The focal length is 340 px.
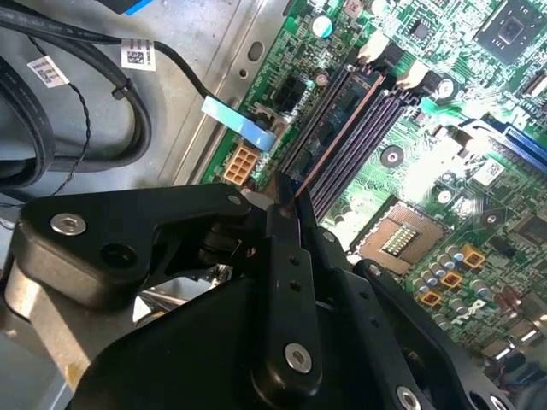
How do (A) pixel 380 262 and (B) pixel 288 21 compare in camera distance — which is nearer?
(B) pixel 288 21

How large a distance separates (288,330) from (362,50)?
117mm

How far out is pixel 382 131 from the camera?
0.162 m

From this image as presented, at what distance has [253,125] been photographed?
146 mm

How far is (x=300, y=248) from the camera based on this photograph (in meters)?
0.101

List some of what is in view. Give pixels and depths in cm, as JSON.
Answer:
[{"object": "ram", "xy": [342, 128], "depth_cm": 15.8}]

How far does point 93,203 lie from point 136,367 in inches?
1.58

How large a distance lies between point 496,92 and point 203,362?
17.4 centimetres

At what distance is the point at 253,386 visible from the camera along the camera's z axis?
6.2 cm

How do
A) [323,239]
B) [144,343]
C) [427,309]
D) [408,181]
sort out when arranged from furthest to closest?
[427,309], [408,181], [323,239], [144,343]

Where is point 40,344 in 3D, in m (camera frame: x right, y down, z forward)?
(-0.050, 0.030, 0.072)

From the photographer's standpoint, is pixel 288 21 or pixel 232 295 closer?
pixel 232 295

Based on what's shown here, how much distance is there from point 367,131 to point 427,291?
11.3 cm

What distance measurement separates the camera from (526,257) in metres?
0.208

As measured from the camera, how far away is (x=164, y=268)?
95 millimetres

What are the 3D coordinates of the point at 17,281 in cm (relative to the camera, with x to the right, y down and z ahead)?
(-5.2, 1.6, 6.8)

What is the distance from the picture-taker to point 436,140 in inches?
6.71

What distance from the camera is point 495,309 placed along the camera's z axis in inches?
9.02
